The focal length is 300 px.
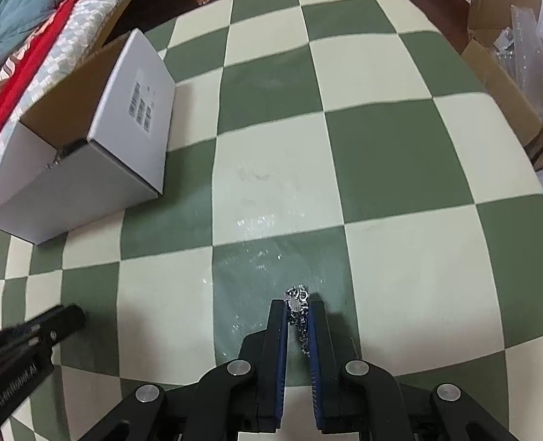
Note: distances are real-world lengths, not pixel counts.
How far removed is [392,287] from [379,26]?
216 mm

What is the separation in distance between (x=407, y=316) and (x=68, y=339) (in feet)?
0.782

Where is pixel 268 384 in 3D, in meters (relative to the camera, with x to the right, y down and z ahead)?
(-0.002, 0.042, 0.069)

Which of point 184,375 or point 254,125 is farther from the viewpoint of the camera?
point 254,125

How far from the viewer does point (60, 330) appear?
14.6cm

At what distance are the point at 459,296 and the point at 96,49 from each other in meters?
0.934

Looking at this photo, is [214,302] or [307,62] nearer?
[214,302]

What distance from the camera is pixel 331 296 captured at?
0.463ft

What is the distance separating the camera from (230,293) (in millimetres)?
157

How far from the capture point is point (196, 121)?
0.214 meters

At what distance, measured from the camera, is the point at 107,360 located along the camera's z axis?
0.165m

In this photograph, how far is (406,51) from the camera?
18.6cm

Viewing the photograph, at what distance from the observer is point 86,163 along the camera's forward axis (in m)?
0.148

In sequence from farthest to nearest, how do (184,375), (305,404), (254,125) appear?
1. (254,125)
2. (184,375)
3. (305,404)

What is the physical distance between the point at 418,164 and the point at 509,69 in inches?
27.44

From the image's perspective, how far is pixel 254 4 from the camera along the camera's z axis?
0.270m

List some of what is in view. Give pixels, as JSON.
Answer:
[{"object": "silver chain", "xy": [299, 316]}, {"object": "box", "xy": [82, 146]}]

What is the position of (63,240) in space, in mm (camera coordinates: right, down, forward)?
(-186, 15, 218)
